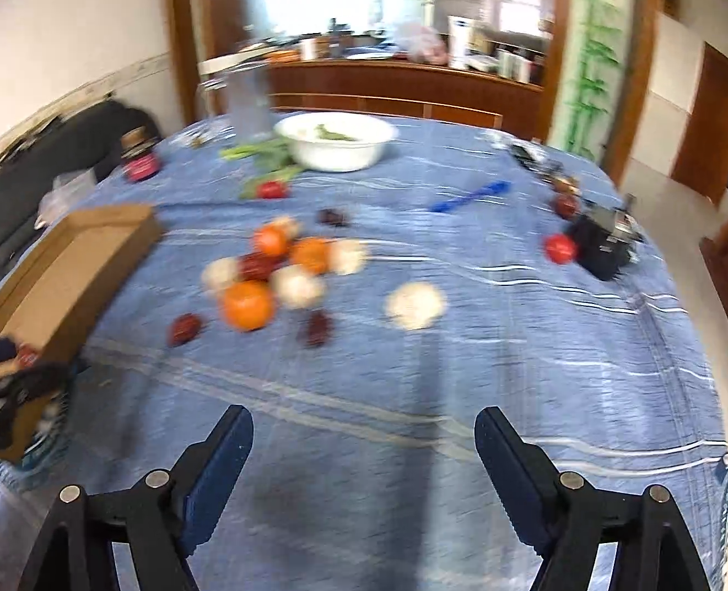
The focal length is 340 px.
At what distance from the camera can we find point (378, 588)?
120 mm

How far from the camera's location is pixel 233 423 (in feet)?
0.304

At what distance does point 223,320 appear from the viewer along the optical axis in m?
0.247

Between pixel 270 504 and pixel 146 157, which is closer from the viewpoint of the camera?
pixel 270 504

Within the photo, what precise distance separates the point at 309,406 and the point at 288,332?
62mm

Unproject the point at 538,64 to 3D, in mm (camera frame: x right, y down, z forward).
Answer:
(460, -624, 656)

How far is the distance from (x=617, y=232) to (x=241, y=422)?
0.332m

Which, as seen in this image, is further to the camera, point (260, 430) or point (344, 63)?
point (344, 63)

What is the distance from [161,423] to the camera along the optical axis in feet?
0.604

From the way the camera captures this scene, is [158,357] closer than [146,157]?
Yes

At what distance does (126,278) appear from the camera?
0.938 feet

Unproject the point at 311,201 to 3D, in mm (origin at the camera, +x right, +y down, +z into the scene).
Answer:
(-57, -102, 355)

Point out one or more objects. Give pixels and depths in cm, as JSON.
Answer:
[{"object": "black box", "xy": [603, 244], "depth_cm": 25.5}]

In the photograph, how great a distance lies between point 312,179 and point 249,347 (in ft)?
0.827

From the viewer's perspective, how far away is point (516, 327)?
0.776 feet

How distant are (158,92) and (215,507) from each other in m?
1.871

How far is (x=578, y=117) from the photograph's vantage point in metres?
0.784

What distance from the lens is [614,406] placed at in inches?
7.20
